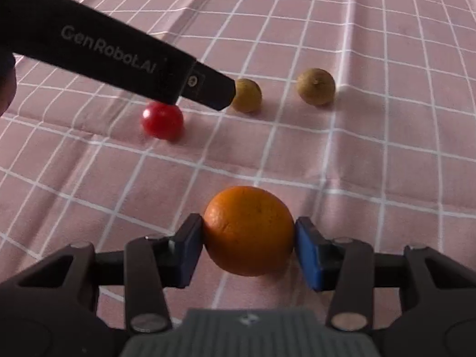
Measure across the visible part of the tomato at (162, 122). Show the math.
Physical size: about 3.0 cm
Endpoints: (141, 118), (184, 126)
Apparent size = sqrt((184 - 141)^2 + (126 - 118)^2) = 44 px
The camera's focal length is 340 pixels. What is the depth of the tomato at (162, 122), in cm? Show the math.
Depth = focal length * physical size / apparent size = 340 * 3.0 / 44 = 23.2 cm
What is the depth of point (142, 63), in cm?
11.0
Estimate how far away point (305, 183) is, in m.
0.204
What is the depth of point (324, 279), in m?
0.093
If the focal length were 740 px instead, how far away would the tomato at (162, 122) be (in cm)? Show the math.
Depth = focal length * physical size / apparent size = 740 * 3.0 / 44 = 50.5 cm
